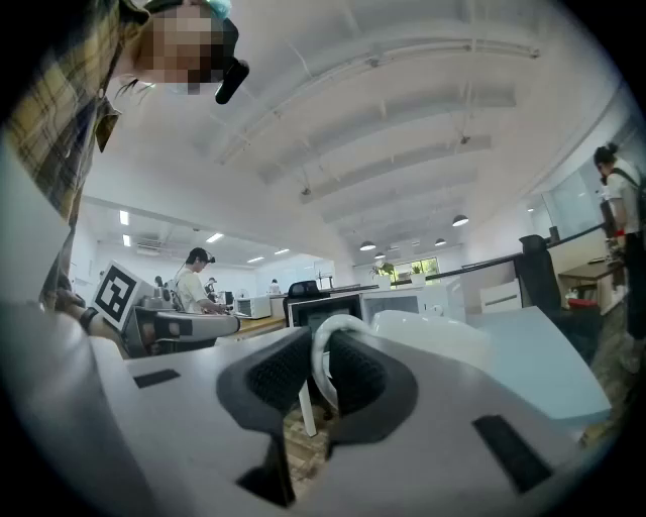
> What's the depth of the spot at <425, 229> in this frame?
Maybe 213.2 inches.
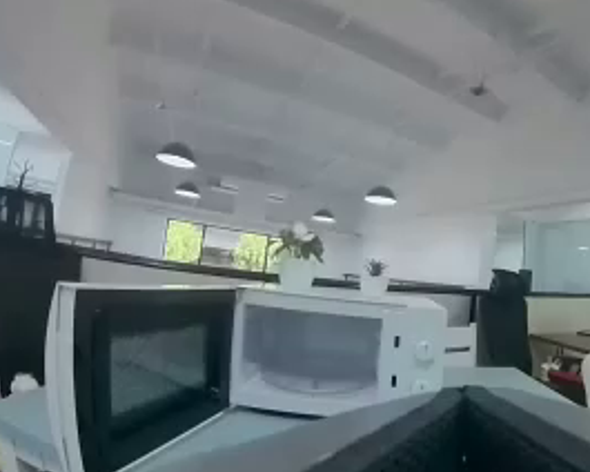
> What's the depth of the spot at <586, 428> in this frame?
Maybe 2.1 inches.
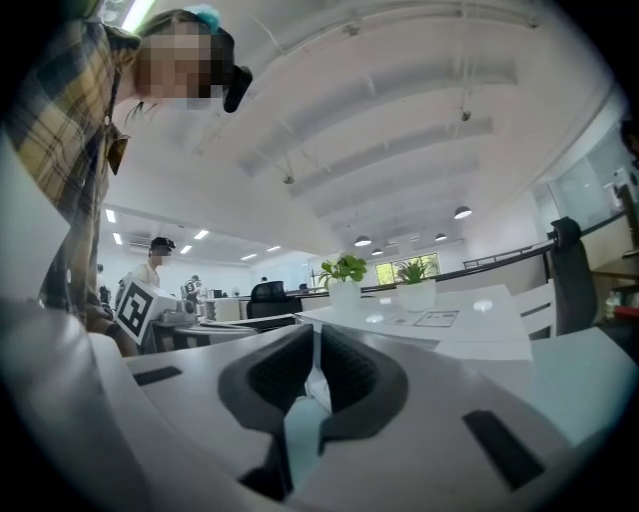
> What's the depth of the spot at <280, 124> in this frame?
Maybe 79.5 inches.
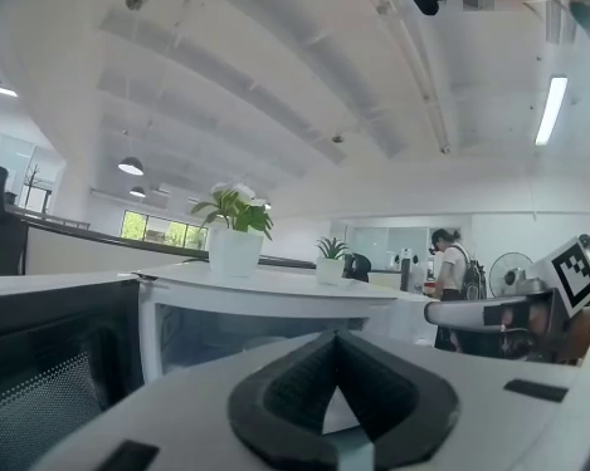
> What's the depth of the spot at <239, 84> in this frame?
Maybe 108.4 inches.
